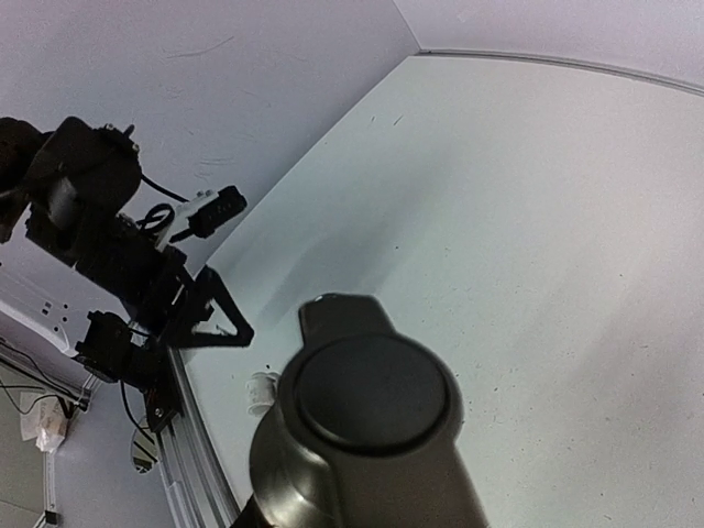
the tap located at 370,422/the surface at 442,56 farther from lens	the surface at 442,56
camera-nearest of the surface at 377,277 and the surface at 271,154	the surface at 377,277
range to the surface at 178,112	22.0 inches
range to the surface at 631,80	13.9 inches
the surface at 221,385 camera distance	18.3 inches
